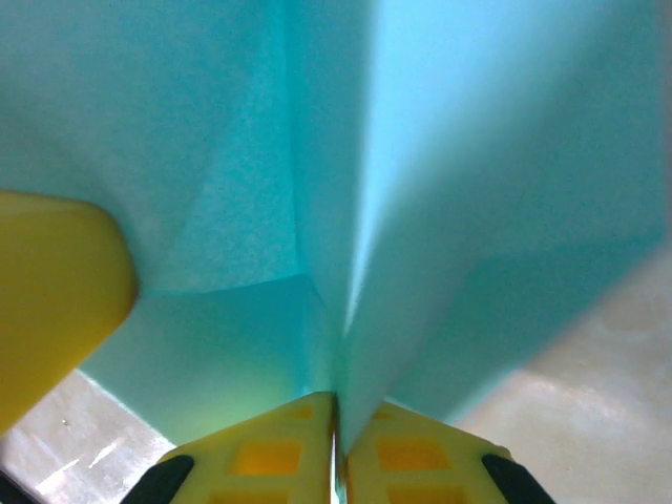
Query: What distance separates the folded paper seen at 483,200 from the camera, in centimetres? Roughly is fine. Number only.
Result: 10
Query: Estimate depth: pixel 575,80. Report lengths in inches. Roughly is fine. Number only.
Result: 3
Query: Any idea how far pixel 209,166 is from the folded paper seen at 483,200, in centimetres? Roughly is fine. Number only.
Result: 7
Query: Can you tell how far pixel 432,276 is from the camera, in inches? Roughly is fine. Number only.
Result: 4
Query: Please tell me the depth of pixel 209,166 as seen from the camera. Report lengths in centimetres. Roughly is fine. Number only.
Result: 10
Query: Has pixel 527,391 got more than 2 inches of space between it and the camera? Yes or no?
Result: Yes.
